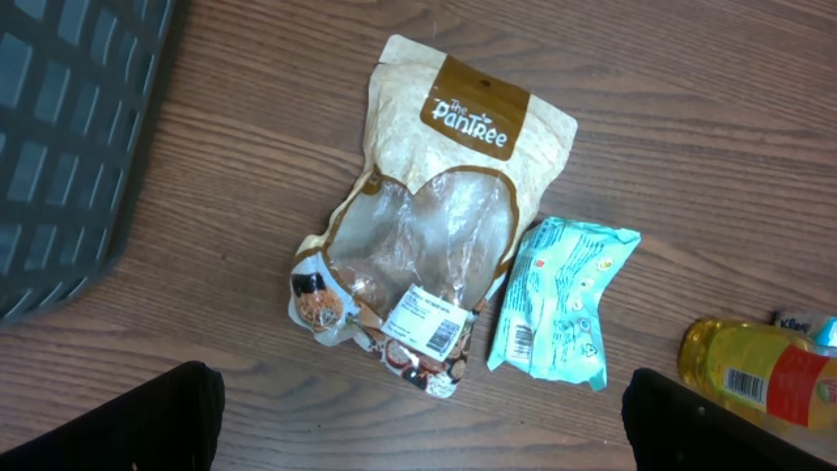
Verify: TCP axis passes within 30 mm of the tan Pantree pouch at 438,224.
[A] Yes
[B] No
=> B
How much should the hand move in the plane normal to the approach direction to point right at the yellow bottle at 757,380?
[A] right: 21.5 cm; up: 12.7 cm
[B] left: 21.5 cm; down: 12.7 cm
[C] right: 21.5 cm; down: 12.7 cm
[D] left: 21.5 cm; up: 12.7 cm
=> C
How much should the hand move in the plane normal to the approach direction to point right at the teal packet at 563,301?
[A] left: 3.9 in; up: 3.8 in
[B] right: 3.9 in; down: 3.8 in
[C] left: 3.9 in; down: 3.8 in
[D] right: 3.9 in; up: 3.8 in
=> B
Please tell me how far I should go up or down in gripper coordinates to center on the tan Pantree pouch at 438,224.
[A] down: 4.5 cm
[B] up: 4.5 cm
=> A
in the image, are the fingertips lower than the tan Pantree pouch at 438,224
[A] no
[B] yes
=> B
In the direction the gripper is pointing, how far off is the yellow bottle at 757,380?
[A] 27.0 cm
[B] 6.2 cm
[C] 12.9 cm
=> C
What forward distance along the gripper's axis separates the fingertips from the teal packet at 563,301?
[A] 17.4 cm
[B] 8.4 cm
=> A
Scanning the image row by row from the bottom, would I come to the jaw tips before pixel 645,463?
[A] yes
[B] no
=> B
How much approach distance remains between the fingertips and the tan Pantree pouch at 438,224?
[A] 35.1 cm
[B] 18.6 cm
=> B
